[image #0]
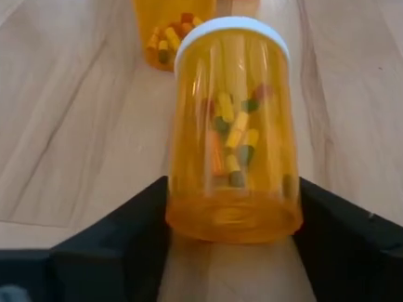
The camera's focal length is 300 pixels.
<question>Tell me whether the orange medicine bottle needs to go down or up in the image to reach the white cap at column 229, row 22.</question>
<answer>Up</answer>
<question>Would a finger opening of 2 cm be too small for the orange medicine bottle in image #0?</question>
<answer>Yes</answer>
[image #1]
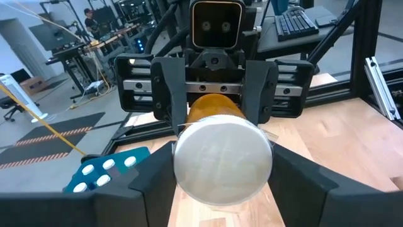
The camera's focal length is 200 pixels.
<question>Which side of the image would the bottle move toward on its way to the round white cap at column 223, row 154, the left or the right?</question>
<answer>Right</answer>
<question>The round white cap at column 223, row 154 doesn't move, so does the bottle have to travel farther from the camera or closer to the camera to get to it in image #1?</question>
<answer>Closer</answer>
